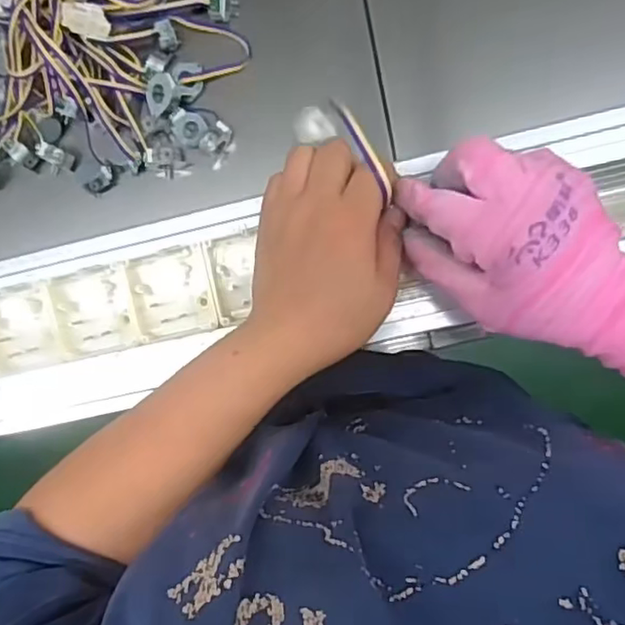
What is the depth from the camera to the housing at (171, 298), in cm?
38.0
